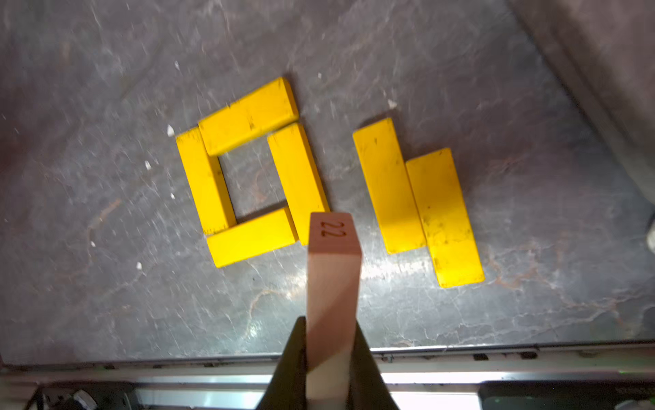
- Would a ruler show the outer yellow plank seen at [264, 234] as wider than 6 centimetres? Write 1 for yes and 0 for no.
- 0
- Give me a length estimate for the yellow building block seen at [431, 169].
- 9.1 centimetres.
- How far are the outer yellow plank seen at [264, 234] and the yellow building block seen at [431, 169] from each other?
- 14.3 centimetres.
